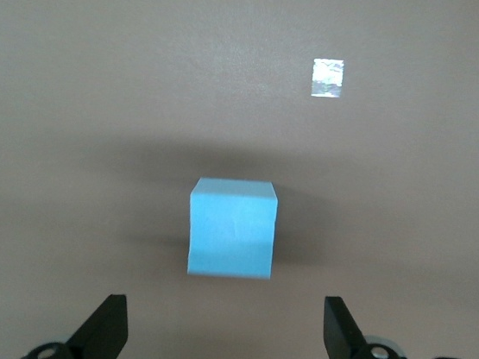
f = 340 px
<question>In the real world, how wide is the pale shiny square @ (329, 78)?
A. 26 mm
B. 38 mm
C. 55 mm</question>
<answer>A</answer>
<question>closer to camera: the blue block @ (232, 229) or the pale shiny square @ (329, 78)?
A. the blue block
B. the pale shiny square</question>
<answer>A</answer>
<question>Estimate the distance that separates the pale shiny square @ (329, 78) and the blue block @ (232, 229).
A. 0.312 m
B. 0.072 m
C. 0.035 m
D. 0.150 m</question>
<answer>D</answer>
